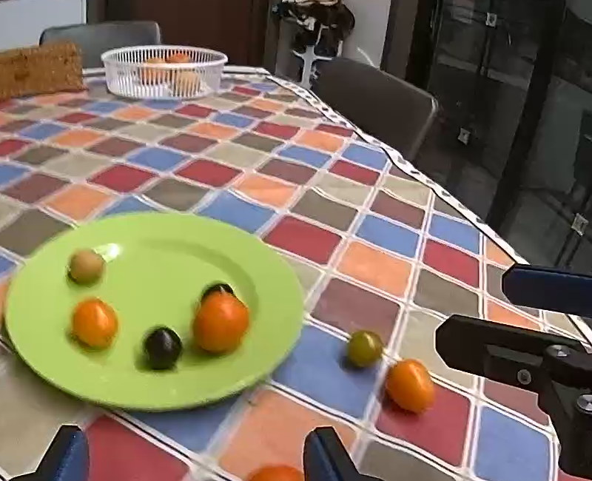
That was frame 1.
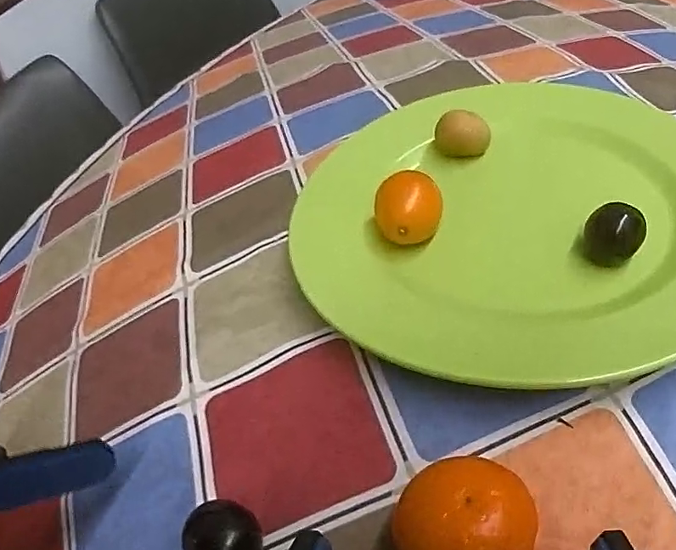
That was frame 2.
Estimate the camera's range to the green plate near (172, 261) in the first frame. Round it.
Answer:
38 centimeters.
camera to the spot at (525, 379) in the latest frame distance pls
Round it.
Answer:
15 centimeters.
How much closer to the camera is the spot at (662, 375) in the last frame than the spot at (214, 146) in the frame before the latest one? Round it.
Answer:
48 centimeters.
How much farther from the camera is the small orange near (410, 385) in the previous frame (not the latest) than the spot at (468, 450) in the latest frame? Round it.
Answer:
12 centimeters.
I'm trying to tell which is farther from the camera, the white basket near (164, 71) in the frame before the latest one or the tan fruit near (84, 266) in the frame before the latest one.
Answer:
The white basket.
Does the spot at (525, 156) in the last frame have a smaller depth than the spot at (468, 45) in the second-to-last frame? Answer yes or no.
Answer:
Yes.
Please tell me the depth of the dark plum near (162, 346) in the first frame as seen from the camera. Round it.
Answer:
27 centimeters.
